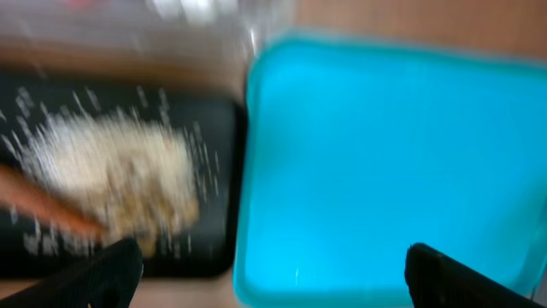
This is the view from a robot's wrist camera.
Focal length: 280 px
* **pixel 154,18 depth (from camera) (cm):** 24
* **closer: pixel 67,279 or pixel 303,226:** pixel 67,279
* **pixel 496,210 depth value (cm):** 35
* **pixel 356,104 depth value (cm):** 29
* **depth of pixel 178,234 (cm):** 29
* **pixel 128,127 camera range (cm):** 26
* **pixel 178,234–pixel 303,226 distance (cm):** 14
